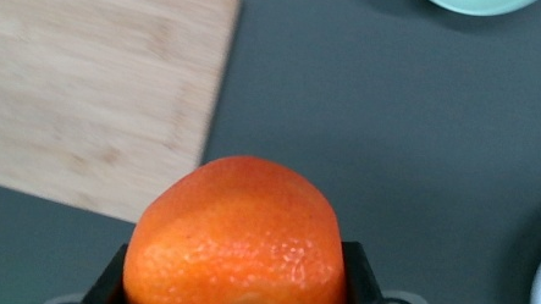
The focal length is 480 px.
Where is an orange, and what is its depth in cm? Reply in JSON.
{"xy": [235, 267], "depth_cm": 11.5}
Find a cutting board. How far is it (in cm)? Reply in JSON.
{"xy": [50, 70], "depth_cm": 42.6}
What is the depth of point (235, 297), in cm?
11.4
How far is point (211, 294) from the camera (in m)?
0.114
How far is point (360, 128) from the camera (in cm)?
43.8
